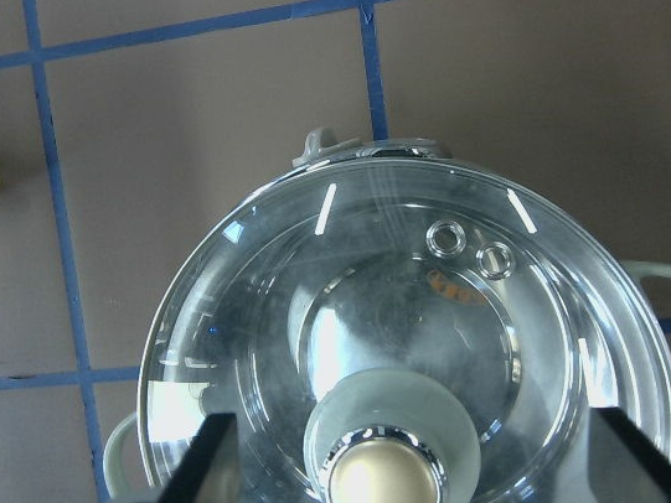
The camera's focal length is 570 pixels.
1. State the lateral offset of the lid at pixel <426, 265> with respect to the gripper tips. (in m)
right 0.018 meters
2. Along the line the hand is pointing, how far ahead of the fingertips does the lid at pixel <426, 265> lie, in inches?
5.2 inches
